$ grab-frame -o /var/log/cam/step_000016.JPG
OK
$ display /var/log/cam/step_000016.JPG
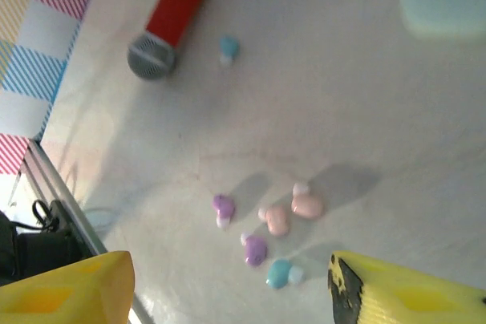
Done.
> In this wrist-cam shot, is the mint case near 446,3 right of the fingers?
yep
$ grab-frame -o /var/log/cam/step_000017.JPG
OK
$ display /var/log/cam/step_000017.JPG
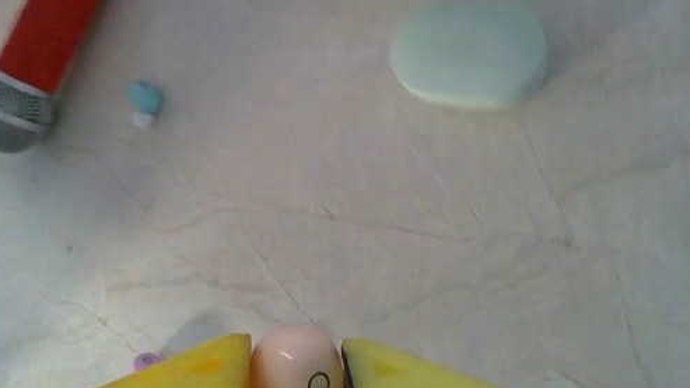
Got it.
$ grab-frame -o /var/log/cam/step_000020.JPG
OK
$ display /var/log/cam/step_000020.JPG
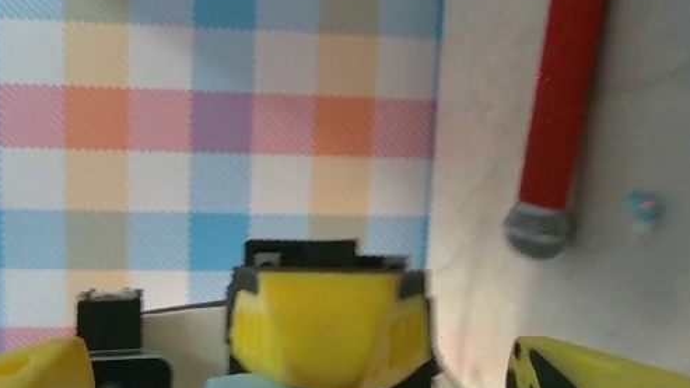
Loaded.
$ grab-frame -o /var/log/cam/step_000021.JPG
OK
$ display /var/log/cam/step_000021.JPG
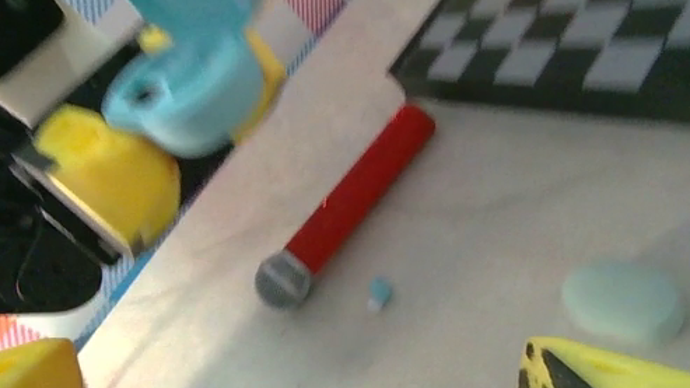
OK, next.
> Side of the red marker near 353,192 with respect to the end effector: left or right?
right
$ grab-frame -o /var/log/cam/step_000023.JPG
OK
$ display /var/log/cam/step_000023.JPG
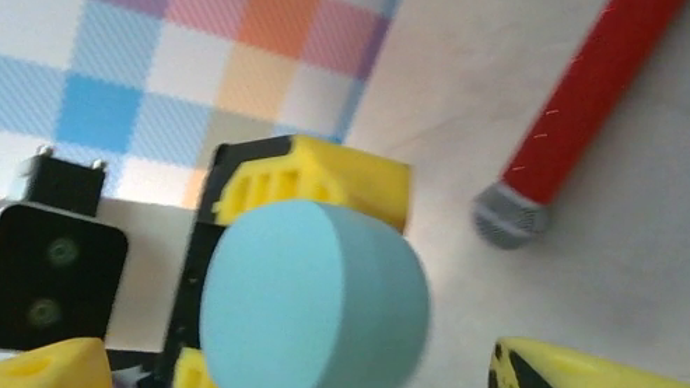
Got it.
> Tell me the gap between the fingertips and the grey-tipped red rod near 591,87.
343 mm
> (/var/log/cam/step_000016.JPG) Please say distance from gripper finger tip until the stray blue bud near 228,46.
237 mm
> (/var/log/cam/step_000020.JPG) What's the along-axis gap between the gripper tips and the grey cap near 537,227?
295 mm
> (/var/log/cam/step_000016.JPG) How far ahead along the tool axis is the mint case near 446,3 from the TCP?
118 mm
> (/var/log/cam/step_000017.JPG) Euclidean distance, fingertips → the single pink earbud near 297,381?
10 mm
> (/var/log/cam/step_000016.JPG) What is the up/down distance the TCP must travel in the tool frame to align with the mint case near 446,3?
up 68 mm
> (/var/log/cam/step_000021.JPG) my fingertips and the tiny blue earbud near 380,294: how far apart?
361 mm
